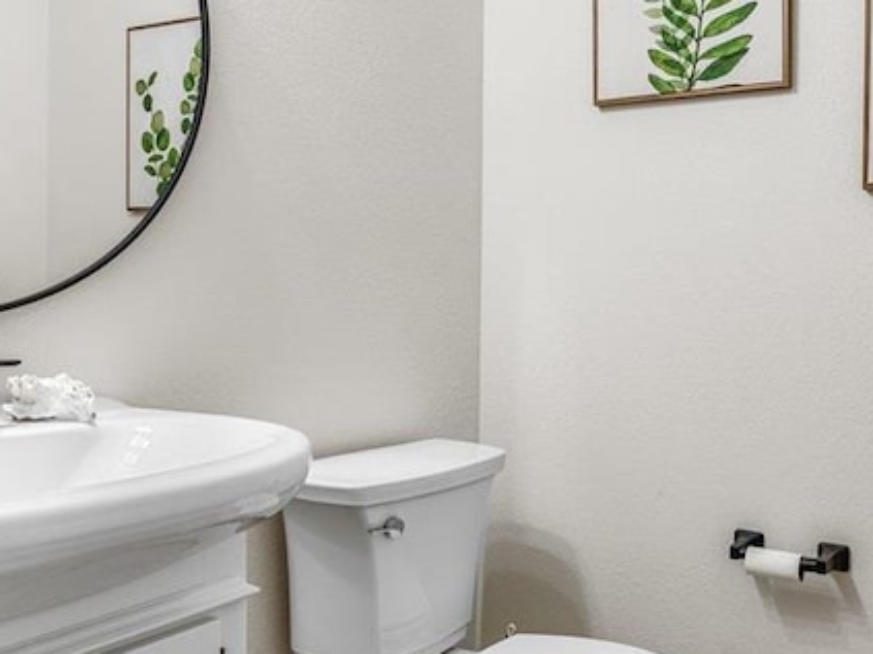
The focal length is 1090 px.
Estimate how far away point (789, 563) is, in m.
1.989
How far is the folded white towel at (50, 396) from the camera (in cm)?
143.4
